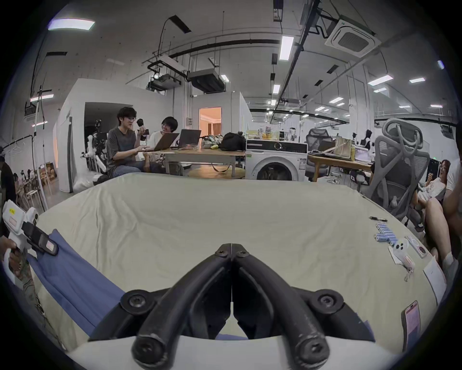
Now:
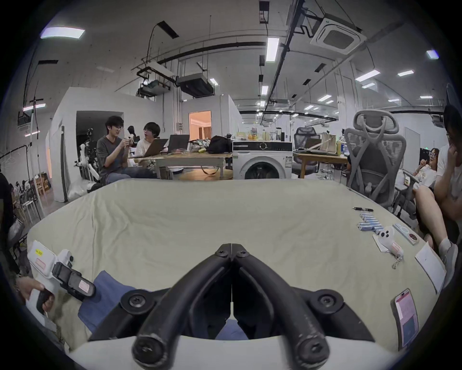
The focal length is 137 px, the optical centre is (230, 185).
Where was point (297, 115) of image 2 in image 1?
[307, 115]
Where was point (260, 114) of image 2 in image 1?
[271, 113]
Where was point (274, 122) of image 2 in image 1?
[284, 121]
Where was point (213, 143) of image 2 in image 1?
[225, 140]
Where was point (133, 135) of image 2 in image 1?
[142, 128]
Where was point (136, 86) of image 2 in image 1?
[146, 80]
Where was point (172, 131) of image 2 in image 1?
[182, 126]
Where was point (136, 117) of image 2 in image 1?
[145, 111]
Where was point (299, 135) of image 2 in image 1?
[311, 136]
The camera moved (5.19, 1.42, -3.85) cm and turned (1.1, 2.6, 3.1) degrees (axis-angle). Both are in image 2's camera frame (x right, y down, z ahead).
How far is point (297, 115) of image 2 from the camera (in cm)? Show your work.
Match in image 1: (307, 115)
Lens distortion: too large to triangulate
Depth by eye: about 679.6 cm
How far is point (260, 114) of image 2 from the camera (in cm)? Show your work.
Match in image 1: (271, 113)
Lens distortion: too large to triangulate
Depth by eye: about 734.3 cm
